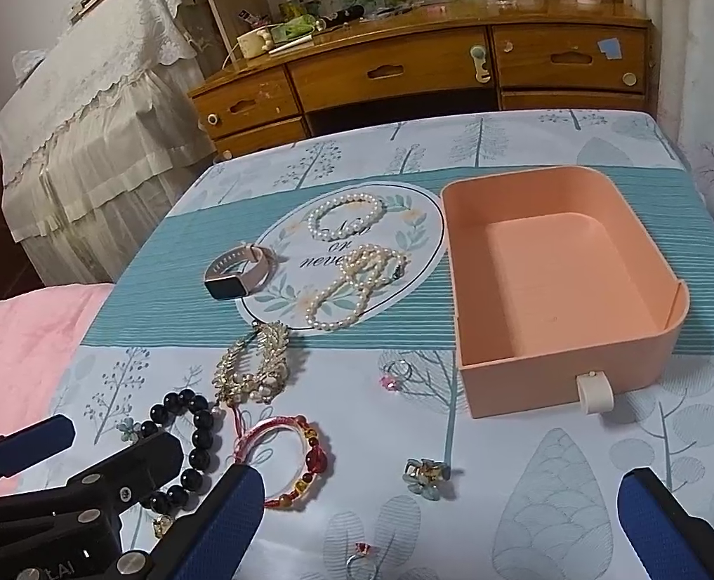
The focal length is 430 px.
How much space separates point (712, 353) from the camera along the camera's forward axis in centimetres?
19.4

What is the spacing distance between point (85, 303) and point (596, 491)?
3.208ft

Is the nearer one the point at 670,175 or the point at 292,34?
the point at 670,175

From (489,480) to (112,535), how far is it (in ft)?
0.584

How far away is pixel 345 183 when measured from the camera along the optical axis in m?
0.472

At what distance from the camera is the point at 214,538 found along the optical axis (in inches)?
3.15

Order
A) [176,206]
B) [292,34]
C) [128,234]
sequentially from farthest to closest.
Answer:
1. [128,234]
2. [292,34]
3. [176,206]

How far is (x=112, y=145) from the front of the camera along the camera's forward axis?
1.194 meters

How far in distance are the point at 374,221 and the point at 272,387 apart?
0.601ft

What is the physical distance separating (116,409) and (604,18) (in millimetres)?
1028

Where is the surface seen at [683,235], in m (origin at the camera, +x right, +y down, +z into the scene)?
(0.253, -0.054, 0.268)

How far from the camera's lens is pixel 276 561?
0.203 m

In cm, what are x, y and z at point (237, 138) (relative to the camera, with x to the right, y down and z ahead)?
(-36.3, -44.9, 118.9)

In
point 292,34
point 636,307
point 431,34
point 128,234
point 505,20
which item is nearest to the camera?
point 636,307

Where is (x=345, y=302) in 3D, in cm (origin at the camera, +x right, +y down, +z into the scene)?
(-0.9, 0.9, 33.1)

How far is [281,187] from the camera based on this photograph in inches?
20.53

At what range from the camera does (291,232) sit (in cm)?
43.4

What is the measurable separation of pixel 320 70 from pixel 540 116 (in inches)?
26.70

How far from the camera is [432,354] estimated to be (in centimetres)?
26.8

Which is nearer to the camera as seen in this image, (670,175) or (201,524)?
(201,524)

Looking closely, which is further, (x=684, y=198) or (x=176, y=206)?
(x=176, y=206)

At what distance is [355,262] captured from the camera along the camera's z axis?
360 millimetres
